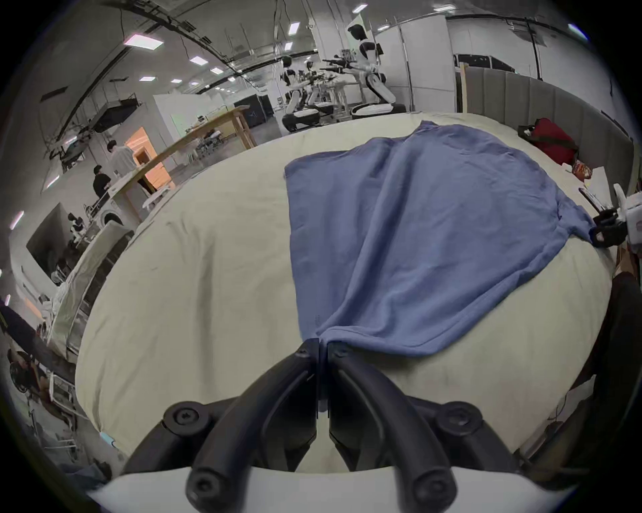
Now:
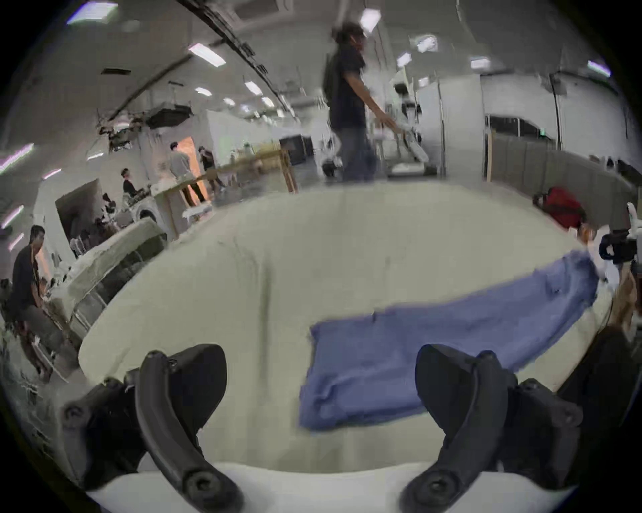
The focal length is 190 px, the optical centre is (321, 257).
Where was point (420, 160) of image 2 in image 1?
[387, 100]
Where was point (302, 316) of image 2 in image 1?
[250, 297]
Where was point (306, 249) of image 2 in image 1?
[257, 205]
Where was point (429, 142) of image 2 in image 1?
[395, 83]
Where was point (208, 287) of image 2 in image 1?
[154, 280]
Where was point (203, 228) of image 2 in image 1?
[157, 213]
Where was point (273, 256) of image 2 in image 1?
[219, 223]
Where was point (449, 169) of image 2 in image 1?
[418, 106]
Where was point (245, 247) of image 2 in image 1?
[193, 220]
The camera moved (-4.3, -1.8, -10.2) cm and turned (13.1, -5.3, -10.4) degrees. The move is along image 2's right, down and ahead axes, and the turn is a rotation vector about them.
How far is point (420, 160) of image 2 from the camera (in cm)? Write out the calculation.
Match in image 1: (387, 100)
Lens distortion: too large to triangulate
Estimated depth ≈ 222.8 cm
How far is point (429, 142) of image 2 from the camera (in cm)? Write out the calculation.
Match in image 1: (395, 83)
Lens distortion: too large to triangulate
Estimated depth ≈ 294.8 cm
